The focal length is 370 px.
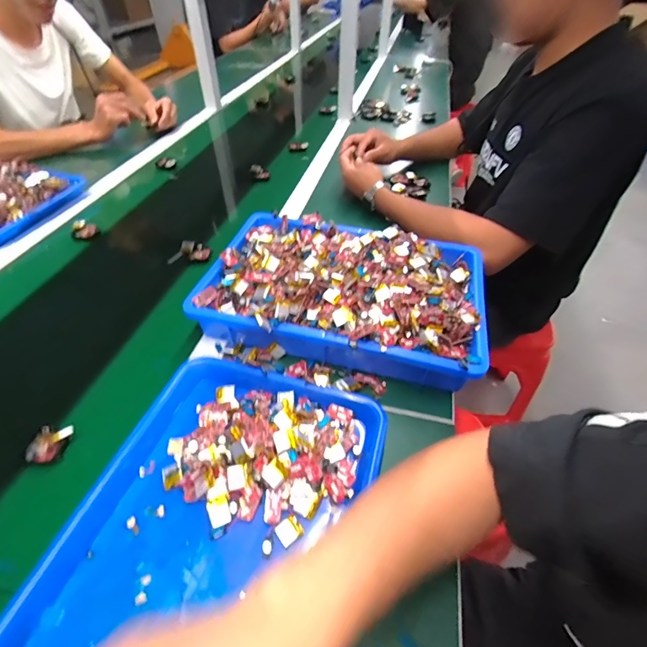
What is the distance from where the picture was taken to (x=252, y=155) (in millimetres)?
2276

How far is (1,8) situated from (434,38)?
1871mm

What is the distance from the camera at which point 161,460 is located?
1.261 feet

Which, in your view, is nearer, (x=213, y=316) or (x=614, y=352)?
(x=213, y=316)

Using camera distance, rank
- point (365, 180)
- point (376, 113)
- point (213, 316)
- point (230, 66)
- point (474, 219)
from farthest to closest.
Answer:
point (230, 66)
point (376, 113)
point (365, 180)
point (474, 219)
point (213, 316)

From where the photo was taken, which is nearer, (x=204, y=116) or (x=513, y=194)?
(x=513, y=194)

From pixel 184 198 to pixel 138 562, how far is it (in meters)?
1.181

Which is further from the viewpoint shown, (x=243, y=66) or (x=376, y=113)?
(x=243, y=66)

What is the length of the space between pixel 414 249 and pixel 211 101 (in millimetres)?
950

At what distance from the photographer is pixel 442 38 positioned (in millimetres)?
1890

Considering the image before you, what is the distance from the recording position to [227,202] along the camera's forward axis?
4.403 ft

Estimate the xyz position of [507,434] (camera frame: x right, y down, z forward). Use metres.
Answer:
(0.150, 0.091, 0.301)

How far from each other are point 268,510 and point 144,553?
112 millimetres

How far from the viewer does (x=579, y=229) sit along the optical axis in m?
0.678

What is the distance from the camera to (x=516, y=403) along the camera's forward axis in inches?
38.90

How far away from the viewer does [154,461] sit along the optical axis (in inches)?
15.13

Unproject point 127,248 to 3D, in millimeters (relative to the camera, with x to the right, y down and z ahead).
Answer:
(-646, -249, 1220)

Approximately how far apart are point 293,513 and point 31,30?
1245 mm

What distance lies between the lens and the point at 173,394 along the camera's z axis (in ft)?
1.404

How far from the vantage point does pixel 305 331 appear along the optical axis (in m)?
0.437

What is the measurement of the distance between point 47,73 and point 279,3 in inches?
55.24

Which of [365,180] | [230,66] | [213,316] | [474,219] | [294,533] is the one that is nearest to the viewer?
[294,533]

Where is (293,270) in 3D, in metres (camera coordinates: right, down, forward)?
(-0.042, -0.073, 0.514)
